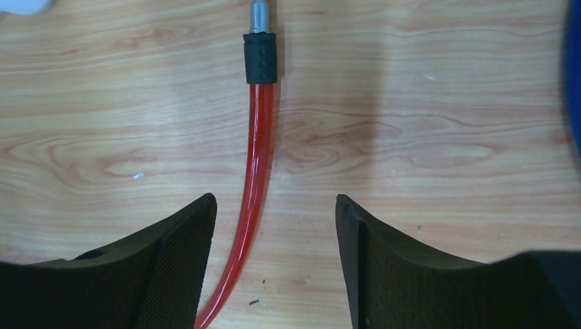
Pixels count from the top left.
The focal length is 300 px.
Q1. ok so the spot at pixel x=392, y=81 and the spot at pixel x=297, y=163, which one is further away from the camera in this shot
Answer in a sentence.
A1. The spot at pixel x=297, y=163 is the farther one.

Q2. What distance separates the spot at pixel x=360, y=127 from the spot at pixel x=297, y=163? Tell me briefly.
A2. Approximately 4.5 centimeters.

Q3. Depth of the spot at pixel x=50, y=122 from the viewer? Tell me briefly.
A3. Maybe 20.9 centimeters.

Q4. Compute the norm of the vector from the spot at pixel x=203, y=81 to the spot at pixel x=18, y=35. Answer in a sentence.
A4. I'd say 12.7 centimeters.

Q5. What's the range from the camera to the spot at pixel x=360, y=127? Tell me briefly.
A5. 17.0 centimeters.

